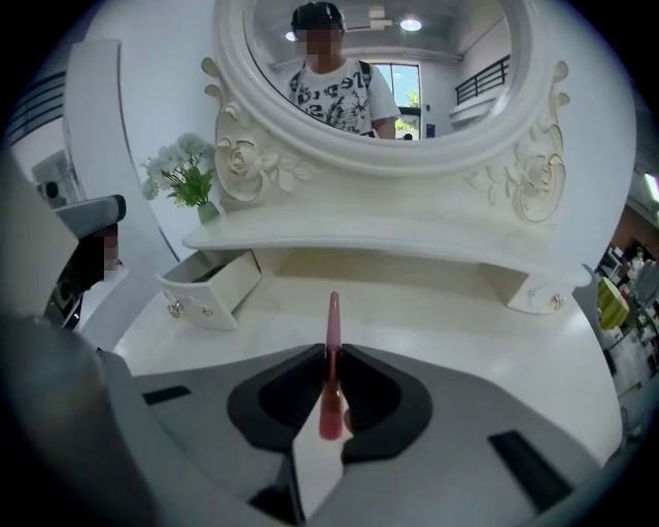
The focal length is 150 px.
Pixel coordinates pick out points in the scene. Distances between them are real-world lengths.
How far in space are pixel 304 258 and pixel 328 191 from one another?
0.130 m

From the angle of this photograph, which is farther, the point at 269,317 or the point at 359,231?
the point at 269,317

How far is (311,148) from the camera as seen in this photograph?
0.192 m

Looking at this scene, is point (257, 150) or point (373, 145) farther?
point (257, 150)

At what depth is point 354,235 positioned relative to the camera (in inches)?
6.41

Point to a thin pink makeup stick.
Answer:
(332, 340)

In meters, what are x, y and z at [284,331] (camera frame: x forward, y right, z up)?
(0.180, -0.057, -0.079)

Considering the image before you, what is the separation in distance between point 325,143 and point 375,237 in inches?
6.03

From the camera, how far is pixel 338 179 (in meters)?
0.225

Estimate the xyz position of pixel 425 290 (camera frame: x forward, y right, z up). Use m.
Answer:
(0.210, 0.141, -0.034)

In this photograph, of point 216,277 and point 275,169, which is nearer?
point 216,277

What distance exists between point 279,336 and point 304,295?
0.068m

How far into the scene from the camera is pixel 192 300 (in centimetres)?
15.4

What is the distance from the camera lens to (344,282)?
0.240 metres

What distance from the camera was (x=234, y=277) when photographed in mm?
199

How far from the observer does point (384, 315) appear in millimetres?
190

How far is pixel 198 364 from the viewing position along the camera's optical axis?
0.142m

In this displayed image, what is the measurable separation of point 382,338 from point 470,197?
244 mm
